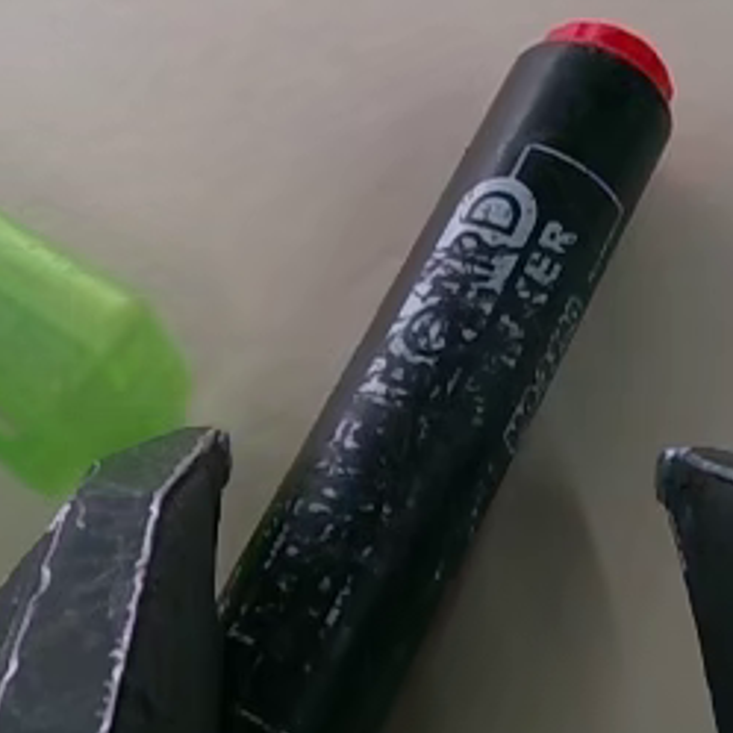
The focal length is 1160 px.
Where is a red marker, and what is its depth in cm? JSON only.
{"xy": [434, 437], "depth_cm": 10.1}
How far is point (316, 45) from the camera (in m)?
0.135
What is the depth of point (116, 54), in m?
0.134
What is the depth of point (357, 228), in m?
0.126
